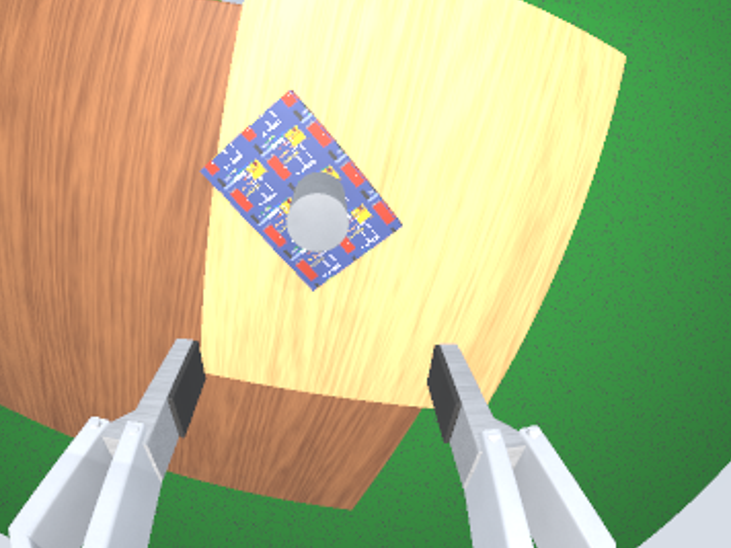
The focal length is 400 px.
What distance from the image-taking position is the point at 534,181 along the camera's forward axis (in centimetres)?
41.6

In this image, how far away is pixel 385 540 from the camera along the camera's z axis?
6.720ft

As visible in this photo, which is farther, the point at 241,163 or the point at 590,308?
the point at 590,308

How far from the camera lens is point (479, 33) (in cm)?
34.0

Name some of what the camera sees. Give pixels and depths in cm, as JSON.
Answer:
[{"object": "cylinder", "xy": [319, 212], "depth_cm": 31.4}, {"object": "book", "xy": [274, 173], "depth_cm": 37.5}]

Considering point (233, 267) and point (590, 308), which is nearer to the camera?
point (233, 267)

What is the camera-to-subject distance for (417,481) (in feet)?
5.74

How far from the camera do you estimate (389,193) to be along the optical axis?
409 mm

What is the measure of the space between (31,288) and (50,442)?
1867 millimetres

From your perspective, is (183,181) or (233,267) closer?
(183,181)

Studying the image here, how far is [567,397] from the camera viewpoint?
158.2cm

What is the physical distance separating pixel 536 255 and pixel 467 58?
242 mm

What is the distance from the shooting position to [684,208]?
121.5 centimetres

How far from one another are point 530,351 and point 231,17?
145.7 cm

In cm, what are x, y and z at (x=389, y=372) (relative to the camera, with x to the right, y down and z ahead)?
(3.2, 13.0, 51.8)

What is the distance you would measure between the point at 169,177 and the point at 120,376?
12.51 inches

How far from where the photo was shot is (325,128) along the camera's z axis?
0.37 m

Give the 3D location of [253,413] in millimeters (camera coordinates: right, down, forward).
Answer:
(-158, 203, 537)
